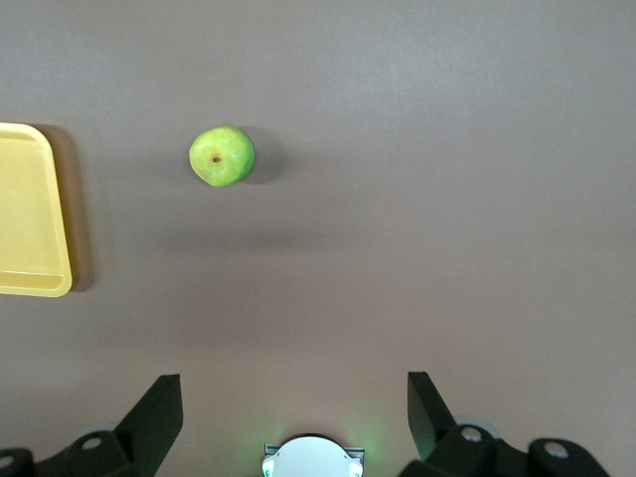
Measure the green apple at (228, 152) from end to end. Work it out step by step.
Actual size: about 8.1 cm
Endpoints: (193, 170), (249, 142)
Size in pixels = sqrt((249 - 193)^2 + (170 - 142)^2) = 63 px
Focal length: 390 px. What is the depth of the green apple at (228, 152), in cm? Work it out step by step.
Depth = focal length * actual size / size in pixels = 390 * 8.1 / 63 = 50.1 cm
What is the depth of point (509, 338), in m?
0.623
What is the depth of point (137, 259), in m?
0.611
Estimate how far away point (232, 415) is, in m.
0.706
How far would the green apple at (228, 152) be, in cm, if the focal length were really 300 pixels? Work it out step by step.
Depth = focal length * actual size / size in pixels = 300 * 8.1 / 63 = 38.6 cm
